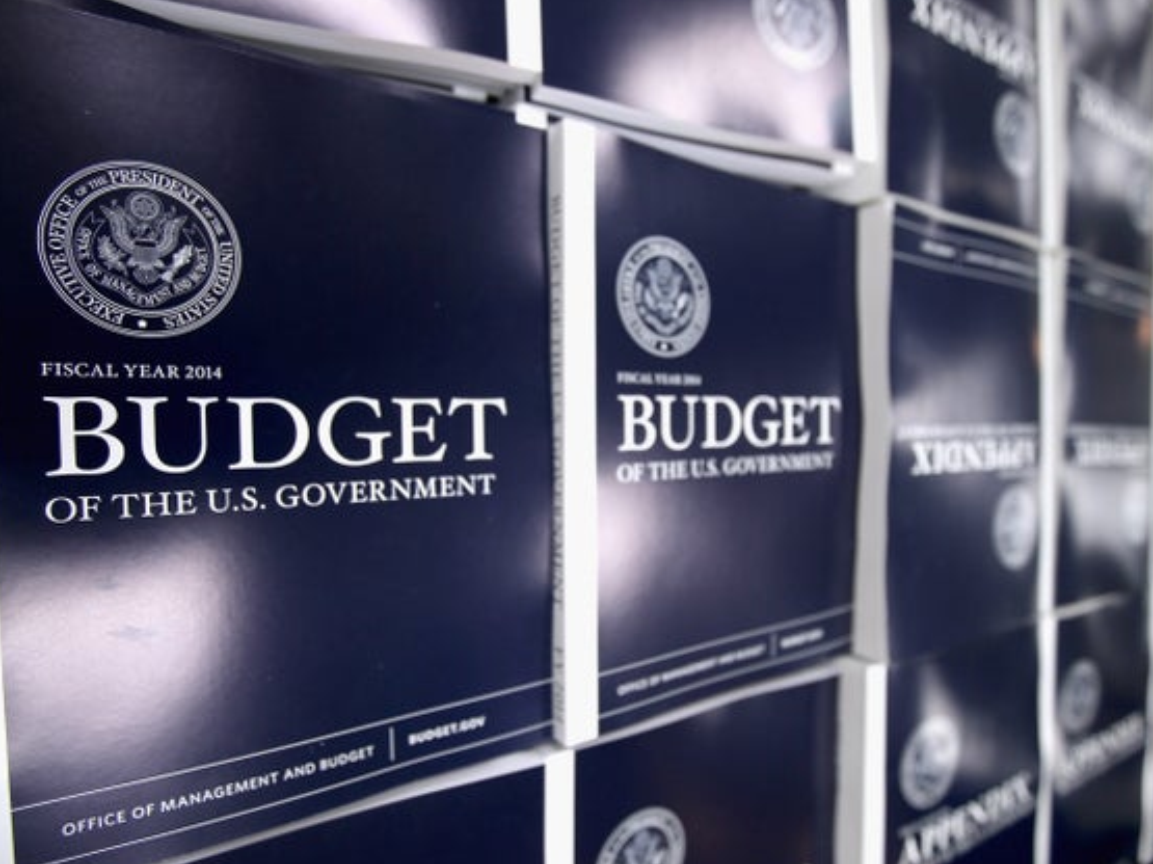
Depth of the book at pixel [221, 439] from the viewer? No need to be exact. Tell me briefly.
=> Roughly 11 inches.
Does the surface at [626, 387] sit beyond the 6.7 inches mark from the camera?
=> yes
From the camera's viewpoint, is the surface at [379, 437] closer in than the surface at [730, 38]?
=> yes
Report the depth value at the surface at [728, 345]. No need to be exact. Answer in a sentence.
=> It's 16 inches away.
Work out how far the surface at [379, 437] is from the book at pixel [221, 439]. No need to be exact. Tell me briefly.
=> About 2 inches.
